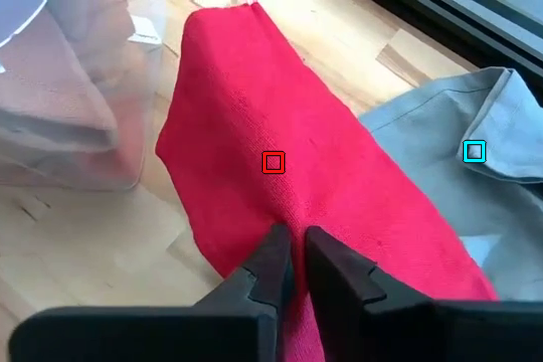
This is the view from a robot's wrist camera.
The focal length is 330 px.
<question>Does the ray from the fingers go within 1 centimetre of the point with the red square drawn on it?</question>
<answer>No</answer>
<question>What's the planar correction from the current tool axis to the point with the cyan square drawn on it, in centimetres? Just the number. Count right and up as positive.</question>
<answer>[12.3, 0.2]</answer>
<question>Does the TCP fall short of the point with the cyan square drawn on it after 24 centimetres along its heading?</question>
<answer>No</answer>
